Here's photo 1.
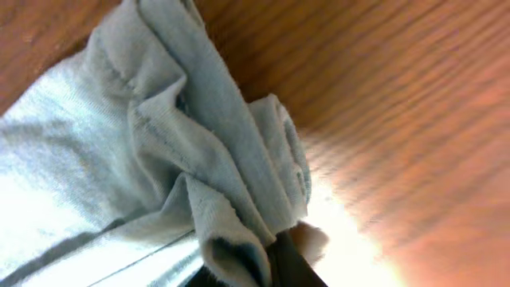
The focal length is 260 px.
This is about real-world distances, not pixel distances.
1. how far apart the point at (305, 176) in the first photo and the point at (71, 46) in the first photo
Approx. 3.4 inches.
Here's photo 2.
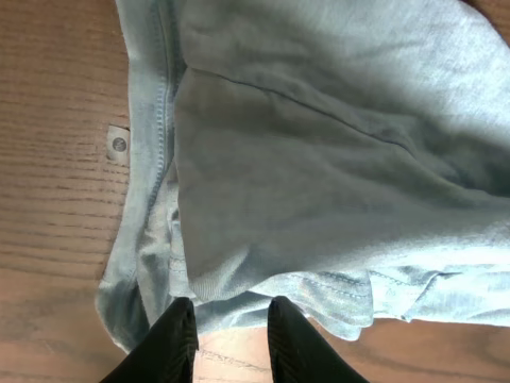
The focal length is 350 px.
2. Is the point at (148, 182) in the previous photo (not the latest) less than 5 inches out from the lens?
Yes.
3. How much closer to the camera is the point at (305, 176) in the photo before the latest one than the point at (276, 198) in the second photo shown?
2.4 inches.
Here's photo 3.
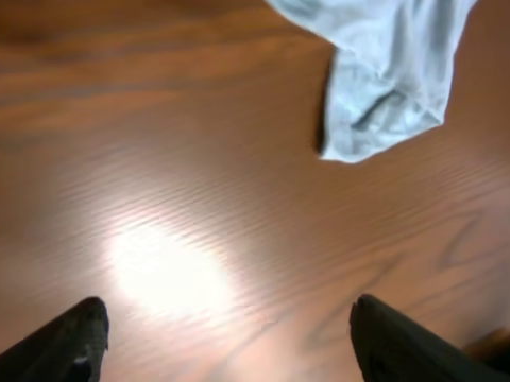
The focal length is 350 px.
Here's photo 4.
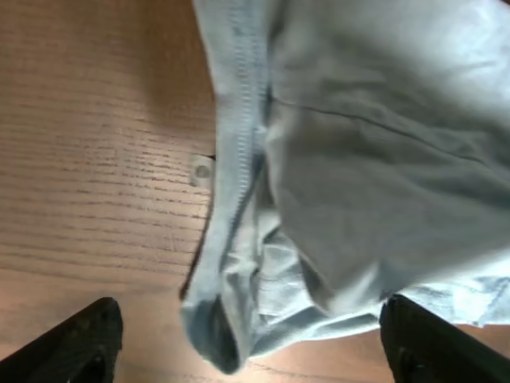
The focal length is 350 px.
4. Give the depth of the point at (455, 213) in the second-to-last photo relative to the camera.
Approx. 12.1 inches.
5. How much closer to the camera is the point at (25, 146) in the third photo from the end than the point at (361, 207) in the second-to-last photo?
4.5 inches.
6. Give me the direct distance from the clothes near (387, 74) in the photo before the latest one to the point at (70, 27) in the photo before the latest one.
Approx. 7.3 inches.
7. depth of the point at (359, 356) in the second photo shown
Approx. 9.3 inches.
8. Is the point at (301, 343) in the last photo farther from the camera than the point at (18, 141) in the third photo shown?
Yes.
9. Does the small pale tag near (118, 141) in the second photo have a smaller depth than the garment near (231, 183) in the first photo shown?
No.
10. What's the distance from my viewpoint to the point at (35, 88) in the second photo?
Approx. 5.5 inches.
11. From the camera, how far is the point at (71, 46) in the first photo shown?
Approx. 3.1 inches.
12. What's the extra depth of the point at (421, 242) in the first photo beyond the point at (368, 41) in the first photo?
Approx. 1.1 inches.
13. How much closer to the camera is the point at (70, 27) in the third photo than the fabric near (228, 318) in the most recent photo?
1.7 inches.
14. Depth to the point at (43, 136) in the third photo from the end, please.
Approx. 5.8 inches.
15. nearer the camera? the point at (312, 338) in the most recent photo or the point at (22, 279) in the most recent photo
The point at (22, 279) in the most recent photo.
